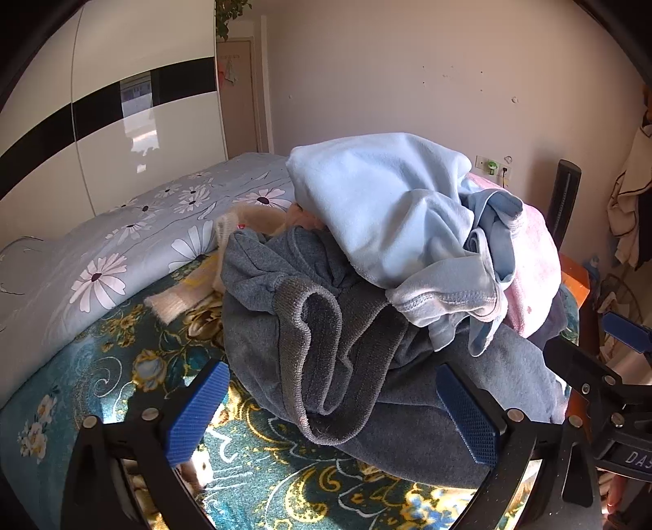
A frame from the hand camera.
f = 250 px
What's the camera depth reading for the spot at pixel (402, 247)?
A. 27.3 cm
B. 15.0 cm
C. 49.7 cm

B. 15.0 cm

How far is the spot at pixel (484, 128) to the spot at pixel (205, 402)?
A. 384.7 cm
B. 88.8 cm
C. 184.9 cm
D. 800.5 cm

C. 184.9 cm

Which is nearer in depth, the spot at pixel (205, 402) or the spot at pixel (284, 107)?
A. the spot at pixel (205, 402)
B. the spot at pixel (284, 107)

A. the spot at pixel (205, 402)

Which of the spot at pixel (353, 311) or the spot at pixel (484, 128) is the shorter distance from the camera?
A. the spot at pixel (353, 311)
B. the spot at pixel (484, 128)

A. the spot at pixel (353, 311)

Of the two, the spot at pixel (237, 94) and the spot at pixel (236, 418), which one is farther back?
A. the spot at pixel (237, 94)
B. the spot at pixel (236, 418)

A. the spot at pixel (237, 94)

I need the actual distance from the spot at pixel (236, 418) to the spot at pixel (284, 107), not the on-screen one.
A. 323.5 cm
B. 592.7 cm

A. 323.5 cm

